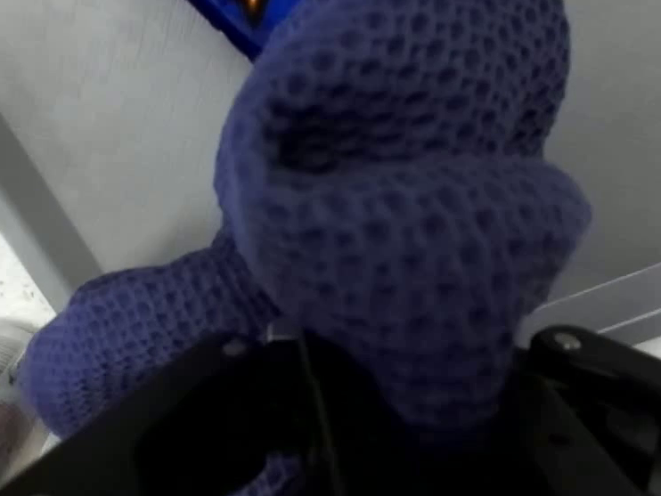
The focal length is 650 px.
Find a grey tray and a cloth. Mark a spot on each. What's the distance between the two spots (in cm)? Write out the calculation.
Grey tray: at (92, 106), depth ≈ 23.8 cm
Cloth: at (403, 178), depth ≈ 10.3 cm
Offset across the image ≈ 8.9 cm
Depth offset = 23.8 − 10.3 = 13.5 cm
Straight-line distance = √(offset across the image² + depth offset²) = √(8.9² + 13.5²) = 16.2 cm
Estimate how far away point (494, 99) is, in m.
0.113
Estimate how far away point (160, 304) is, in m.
0.148
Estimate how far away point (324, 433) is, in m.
0.093
